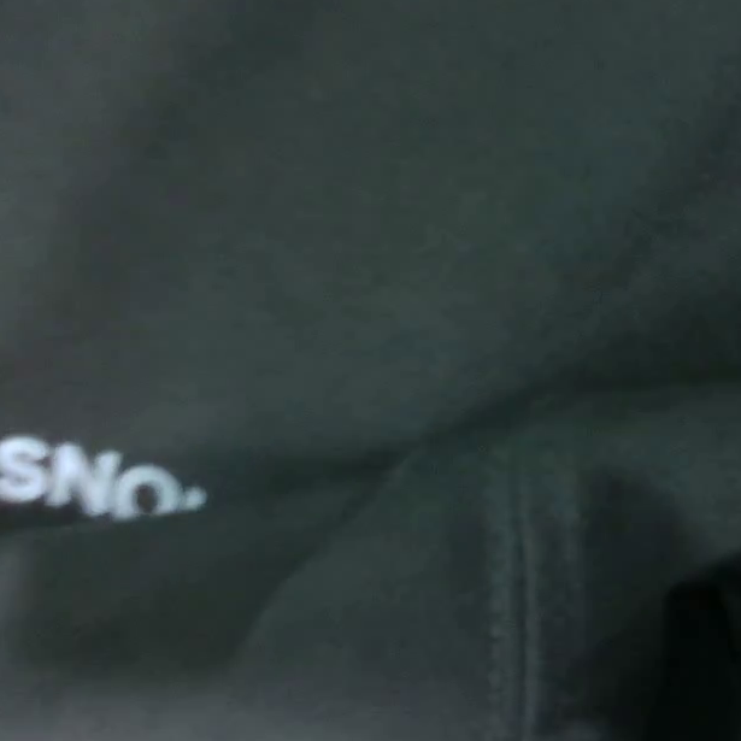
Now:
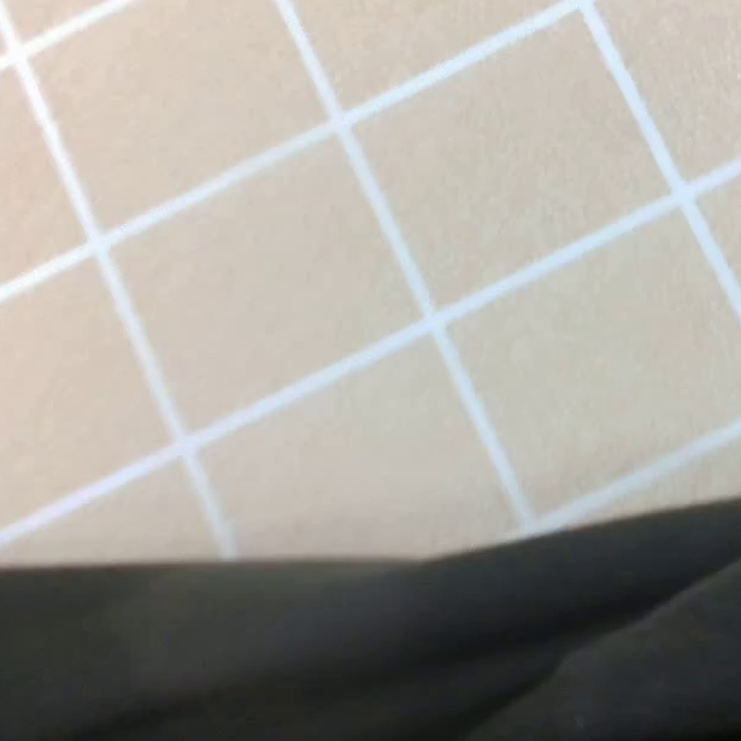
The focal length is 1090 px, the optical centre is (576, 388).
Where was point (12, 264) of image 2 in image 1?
out of view
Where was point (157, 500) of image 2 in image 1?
out of view
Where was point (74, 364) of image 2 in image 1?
out of view
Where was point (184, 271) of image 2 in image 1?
out of view
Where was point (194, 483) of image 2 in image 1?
out of view
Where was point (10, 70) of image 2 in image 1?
out of view
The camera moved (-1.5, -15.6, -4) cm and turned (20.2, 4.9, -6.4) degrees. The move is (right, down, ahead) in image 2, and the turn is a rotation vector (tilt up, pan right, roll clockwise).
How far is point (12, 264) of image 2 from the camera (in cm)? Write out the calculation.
Same point in image 1: out of view, so can't triangulate
Depth by eye ≈ 18.8 cm
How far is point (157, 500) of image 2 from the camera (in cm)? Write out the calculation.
Same point in image 1: out of view, so can't triangulate
Depth by eye ≈ 18.2 cm
